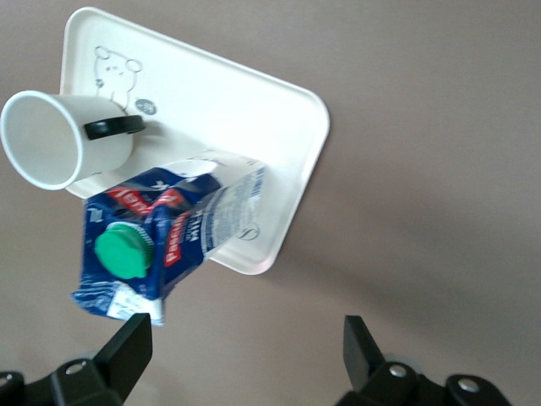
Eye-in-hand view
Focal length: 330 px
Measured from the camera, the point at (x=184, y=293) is 17 inches away.
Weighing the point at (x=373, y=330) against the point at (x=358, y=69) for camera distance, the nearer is the point at (x=358, y=69).
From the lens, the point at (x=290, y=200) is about 14 inches away.
